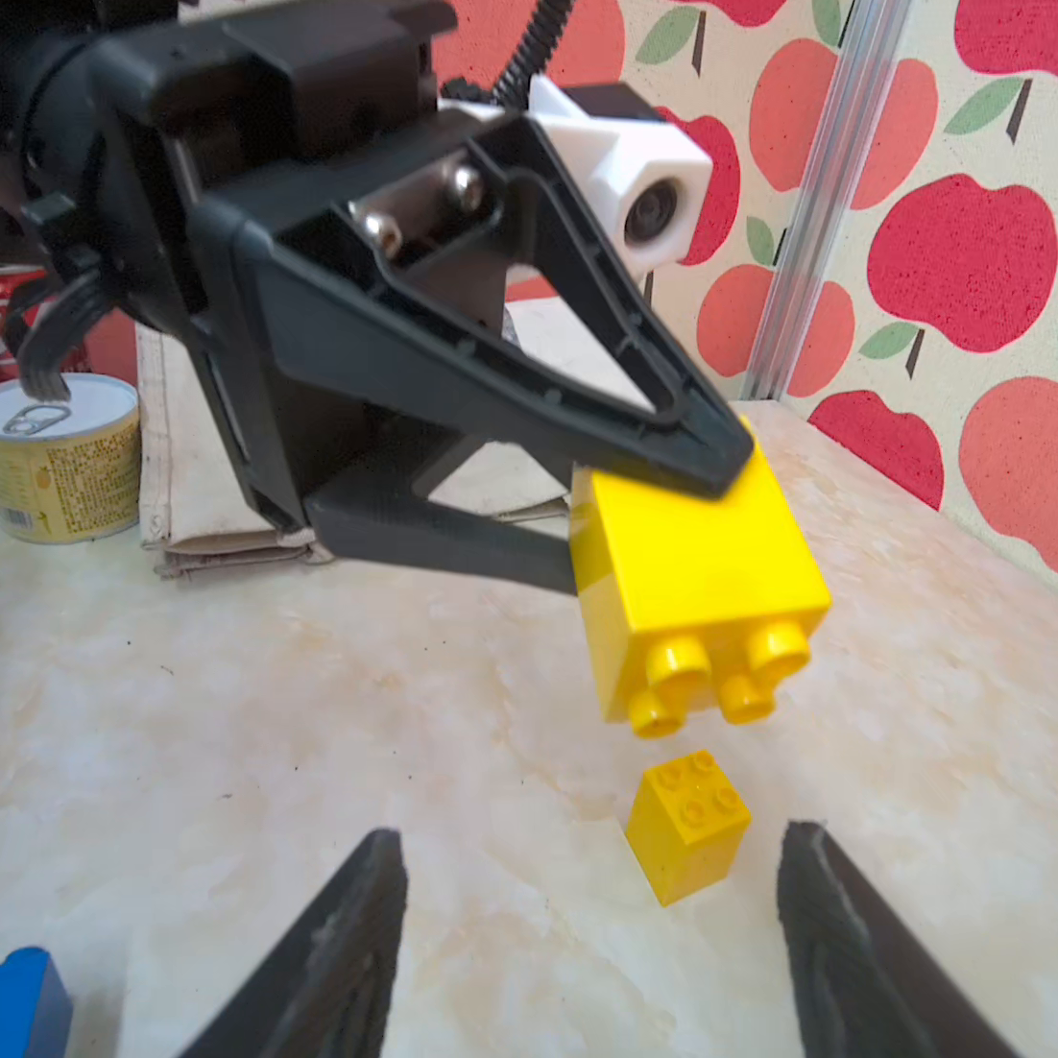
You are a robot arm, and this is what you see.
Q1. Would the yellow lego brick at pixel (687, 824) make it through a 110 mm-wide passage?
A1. Yes

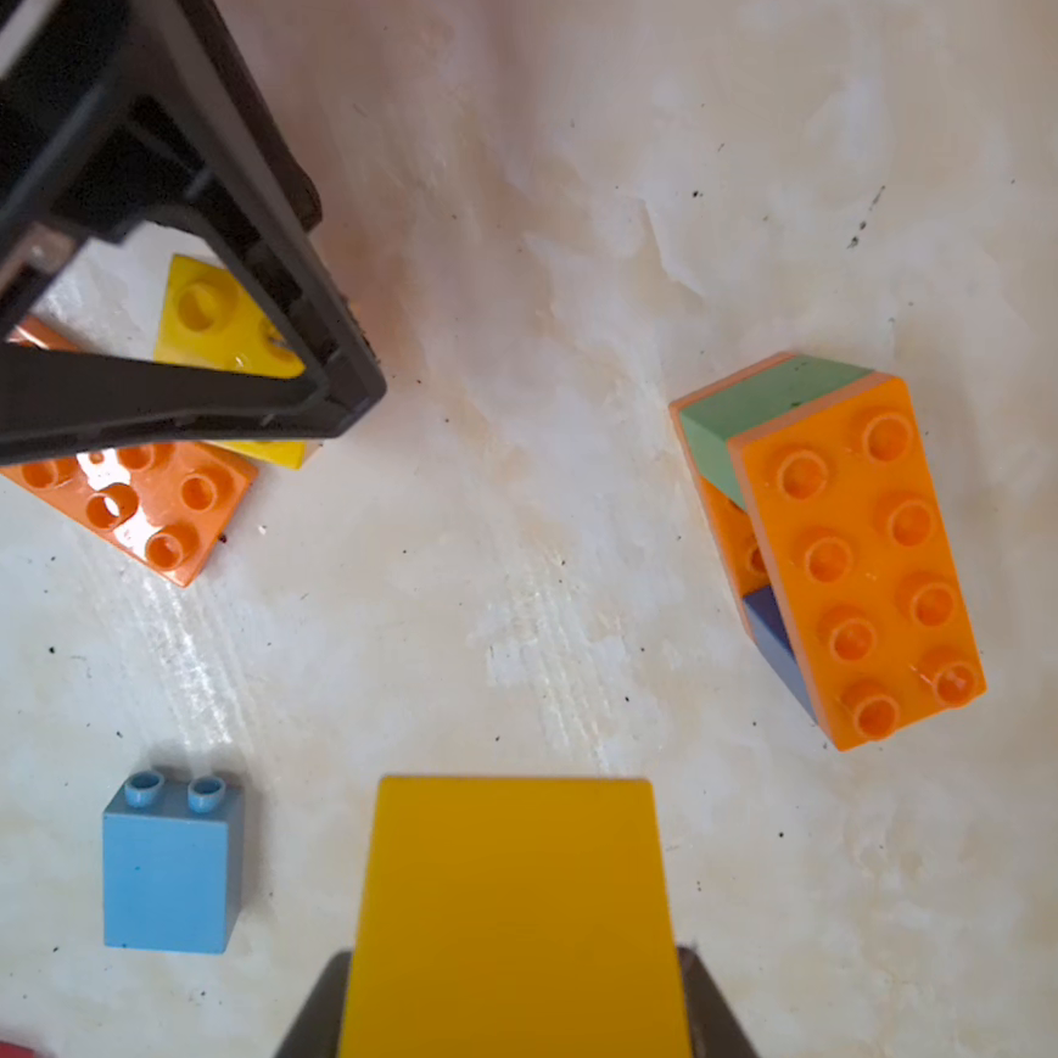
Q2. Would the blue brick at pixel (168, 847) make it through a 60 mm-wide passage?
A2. Yes

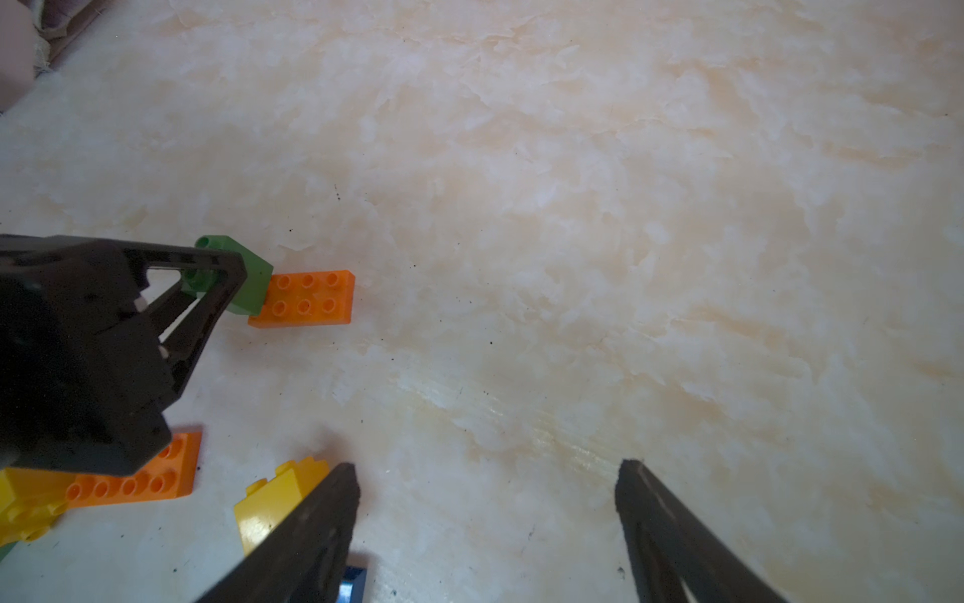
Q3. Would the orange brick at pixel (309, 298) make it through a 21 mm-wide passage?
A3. No

